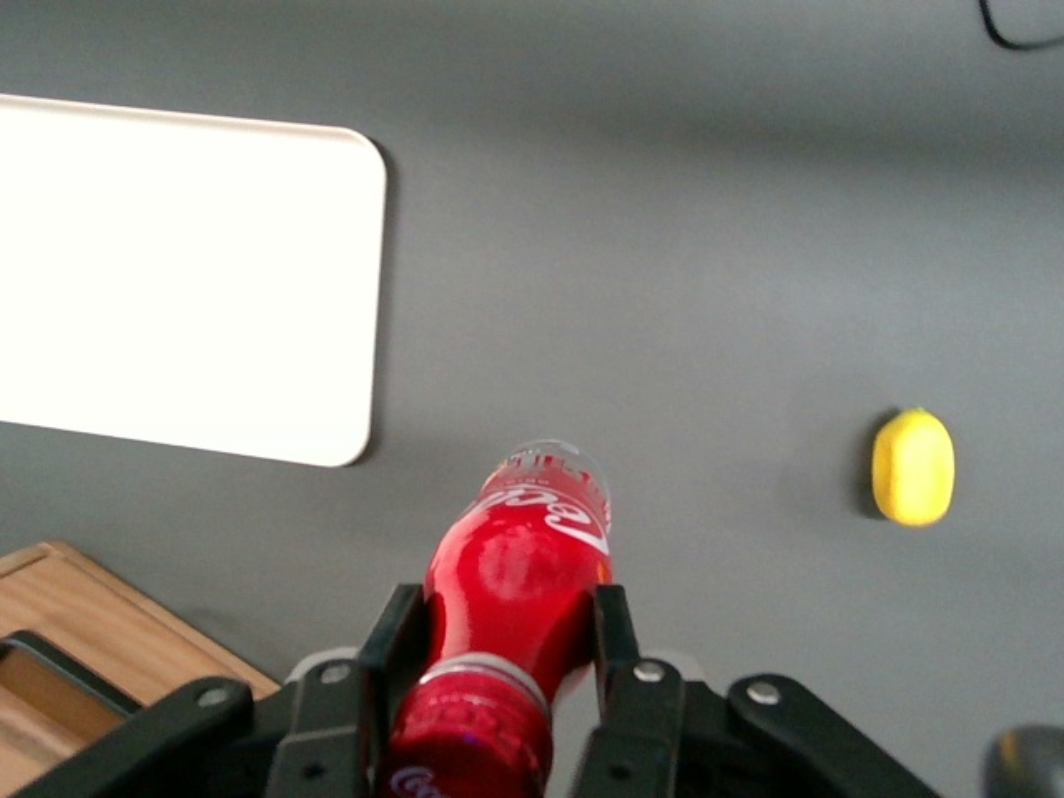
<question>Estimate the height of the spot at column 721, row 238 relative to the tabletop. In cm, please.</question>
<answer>0.0 cm</answer>
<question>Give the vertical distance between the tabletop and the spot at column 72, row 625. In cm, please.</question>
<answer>7.2 cm</answer>
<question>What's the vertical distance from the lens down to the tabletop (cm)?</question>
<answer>50.5 cm</answer>
